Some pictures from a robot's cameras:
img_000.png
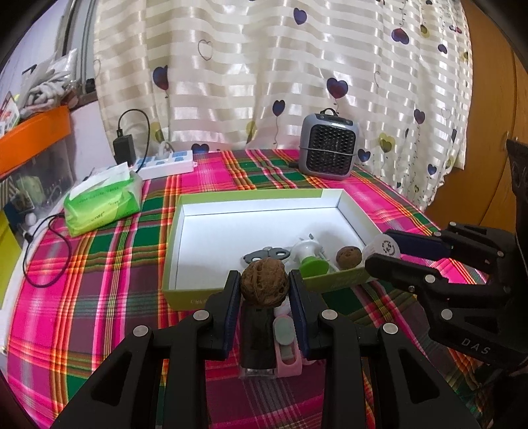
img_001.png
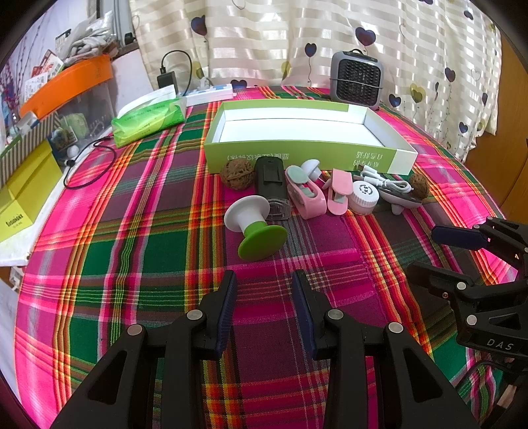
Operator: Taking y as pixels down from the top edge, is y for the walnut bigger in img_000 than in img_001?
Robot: yes
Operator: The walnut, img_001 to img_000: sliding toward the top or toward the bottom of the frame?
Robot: toward the bottom
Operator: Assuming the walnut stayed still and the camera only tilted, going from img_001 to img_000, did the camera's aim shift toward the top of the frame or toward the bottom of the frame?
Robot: toward the top of the frame
